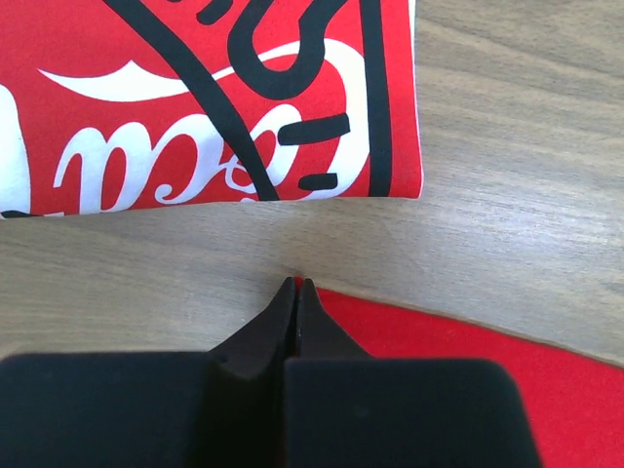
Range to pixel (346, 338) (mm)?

Roughly 87 millimetres.

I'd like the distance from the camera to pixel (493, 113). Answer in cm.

Roughly 14.2 centimetres.

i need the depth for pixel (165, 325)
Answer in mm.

Roughly 157 millimetres.

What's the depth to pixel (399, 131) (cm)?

Roughly 11.8 centimetres.

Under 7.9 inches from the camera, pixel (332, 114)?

Yep.

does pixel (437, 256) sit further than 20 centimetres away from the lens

Nope.

